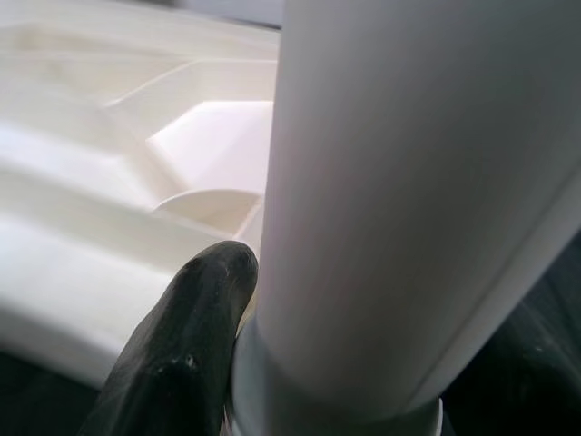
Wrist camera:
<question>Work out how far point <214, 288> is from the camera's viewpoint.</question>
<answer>Around 67mm.</answer>
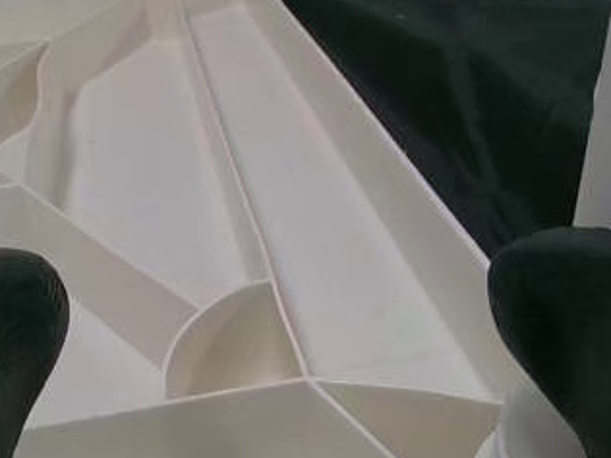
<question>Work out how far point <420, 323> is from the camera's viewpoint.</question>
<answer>Around 188mm.</answer>
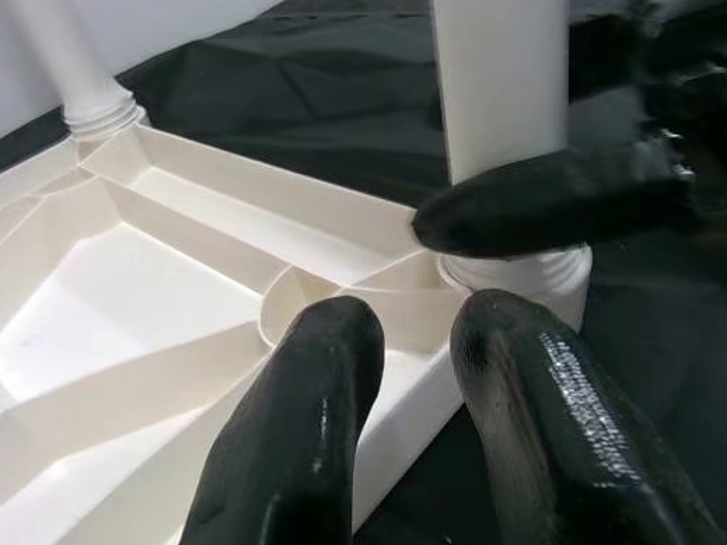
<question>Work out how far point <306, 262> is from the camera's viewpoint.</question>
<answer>Around 285mm.</answer>
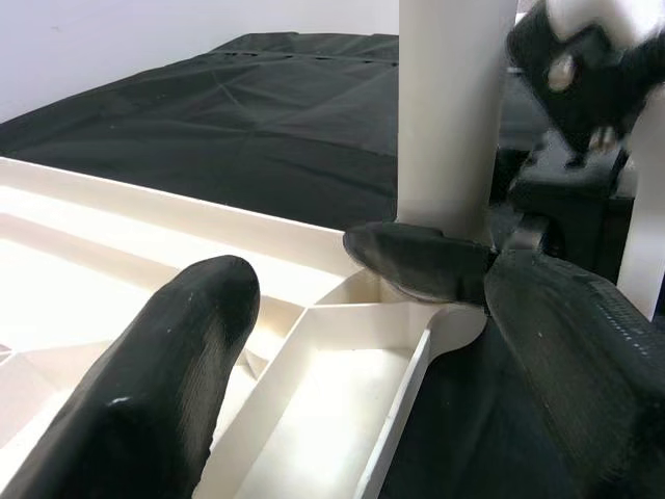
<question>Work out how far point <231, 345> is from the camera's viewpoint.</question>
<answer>Around 84mm.</answer>
